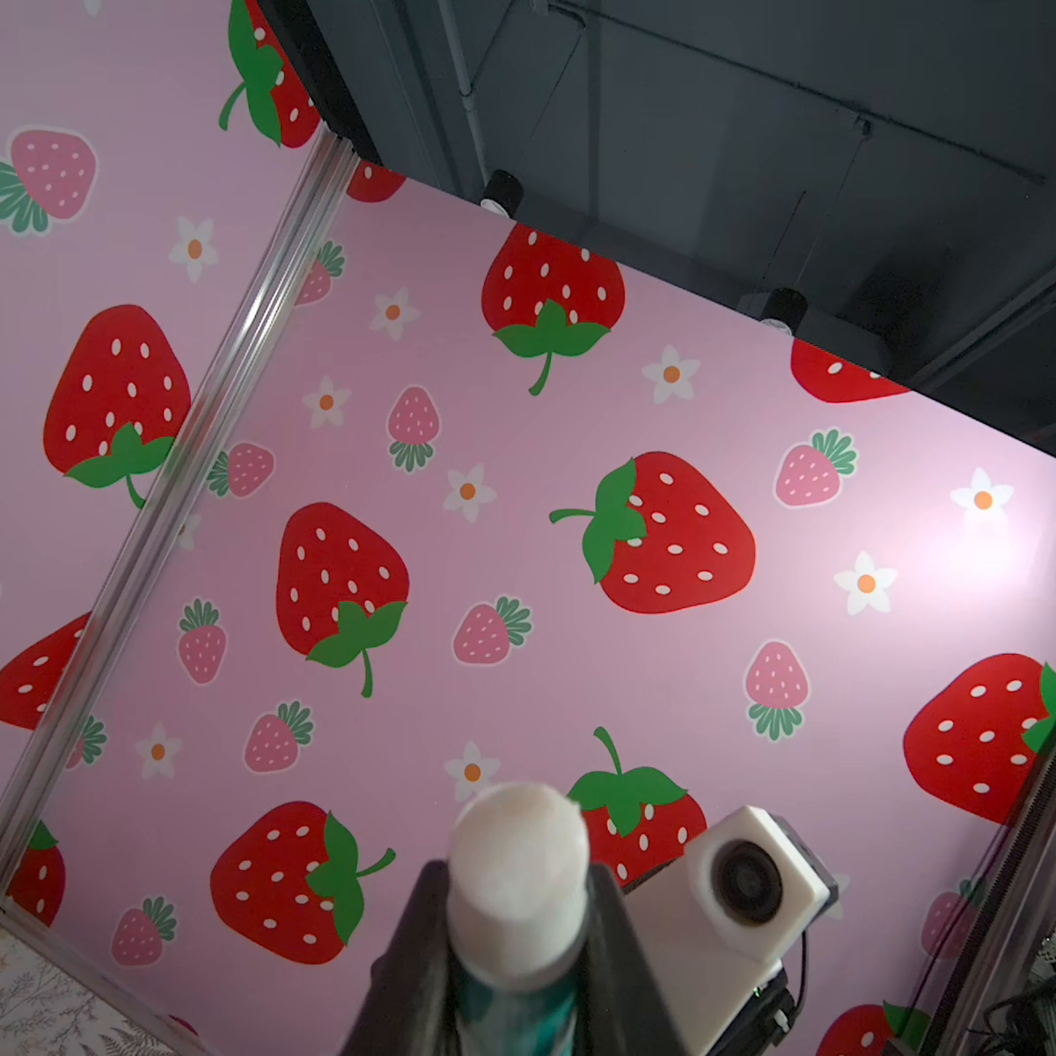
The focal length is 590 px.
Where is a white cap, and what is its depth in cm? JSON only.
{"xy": [519, 833], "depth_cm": 7.0}
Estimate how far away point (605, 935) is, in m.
0.075
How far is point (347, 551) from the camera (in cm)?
68.7
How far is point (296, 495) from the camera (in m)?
0.701
